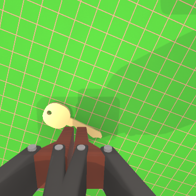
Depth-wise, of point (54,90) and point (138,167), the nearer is point (54,90).
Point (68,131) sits 10cm from the camera.
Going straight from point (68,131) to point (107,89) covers 4cm.
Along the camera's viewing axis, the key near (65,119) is 11cm out.
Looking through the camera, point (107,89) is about 11cm away.
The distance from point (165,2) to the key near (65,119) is 11cm.
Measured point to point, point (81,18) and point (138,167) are 14cm apart.
